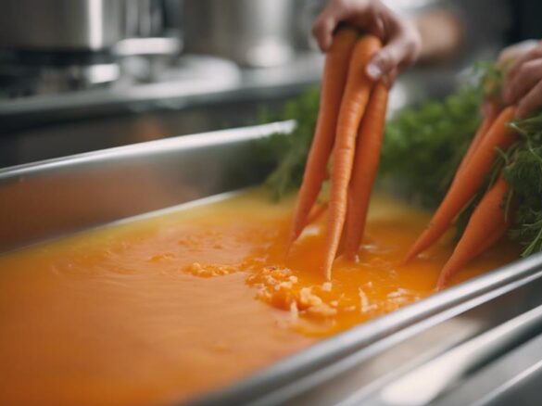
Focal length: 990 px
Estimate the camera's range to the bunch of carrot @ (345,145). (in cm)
86.2 centimetres

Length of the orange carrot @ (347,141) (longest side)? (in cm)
21.6 centimetres

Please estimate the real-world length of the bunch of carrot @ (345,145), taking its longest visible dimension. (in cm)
21.9 centimetres

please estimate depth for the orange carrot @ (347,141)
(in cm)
86.4 centimetres

